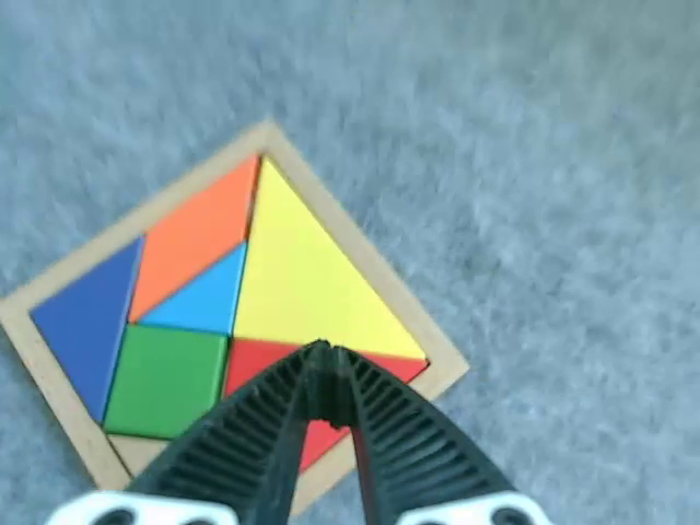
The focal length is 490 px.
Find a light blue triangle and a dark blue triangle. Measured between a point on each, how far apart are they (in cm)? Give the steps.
Light blue triangle: at (203, 301), depth ≈ 17.3 cm
Dark blue triangle: at (89, 318), depth ≈ 17.1 cm
Offset across the image ≈ 3.9 cm
Depth offset = 17.3 - 17.1 = 0.2 cm
Total distance = sqrt(offset across the image^2 + depth offset^2) = sqrt(3.9^2 + 0.2^2) = 3.9 cm
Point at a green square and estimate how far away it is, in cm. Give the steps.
Location: (165, 377)
Edges: (159, 437), (173, 329)
Apparent size = sqrt((173 - 159)^2 + (437 - 329)^2) = 109 px
Physical size ≈ 3.5 cm
Depth = focal length * physical size / apparent size = 490 * 3.5 / 109 = 15.7 cm
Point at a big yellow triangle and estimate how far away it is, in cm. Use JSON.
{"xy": [295, 273], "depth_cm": 17.6}
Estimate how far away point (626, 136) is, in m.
0.20
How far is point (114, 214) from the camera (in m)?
0.19
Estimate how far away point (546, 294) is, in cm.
18.7
